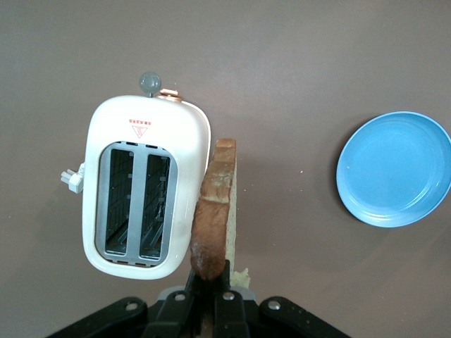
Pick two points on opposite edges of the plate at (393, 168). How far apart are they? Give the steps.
Physical size ~ 19.9 cm
Edge pixels: (393, 113), (393, 227)
Size in pixels = 227 - 113 = 114 px
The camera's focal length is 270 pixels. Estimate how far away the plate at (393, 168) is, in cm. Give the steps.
Depth = focal length * physical size / size in pixels = 270 * 19.9 / 114 = 47.1 cm
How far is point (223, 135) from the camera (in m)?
0.46
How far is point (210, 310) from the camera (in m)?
0.13
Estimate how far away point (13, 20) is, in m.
0.42
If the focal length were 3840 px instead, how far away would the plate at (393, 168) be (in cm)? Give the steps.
Depth = focal length * physical size / size in pixels = 3840 * 19.9 / 114 = 670.3 cm
